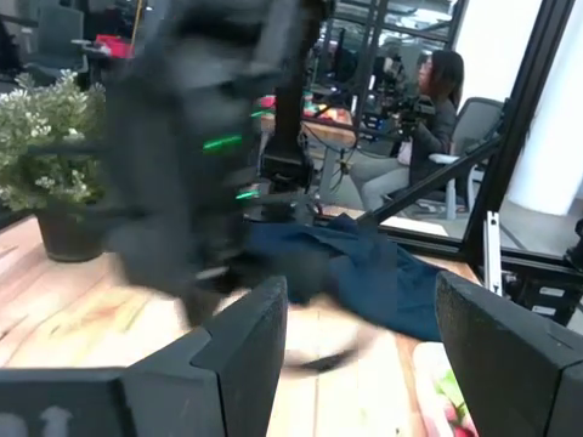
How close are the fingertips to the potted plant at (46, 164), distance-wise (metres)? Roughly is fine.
0.39 m.

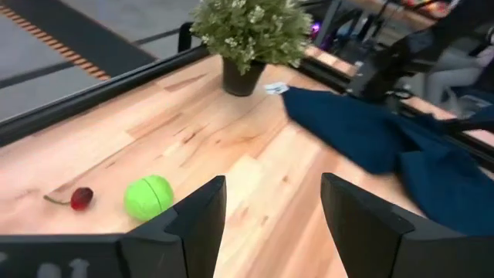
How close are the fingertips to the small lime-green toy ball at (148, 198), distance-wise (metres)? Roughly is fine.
0.20 m.

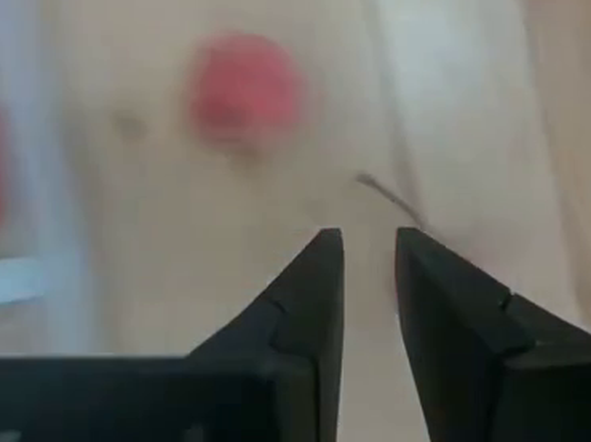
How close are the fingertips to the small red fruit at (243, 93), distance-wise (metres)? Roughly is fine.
0.05 m.

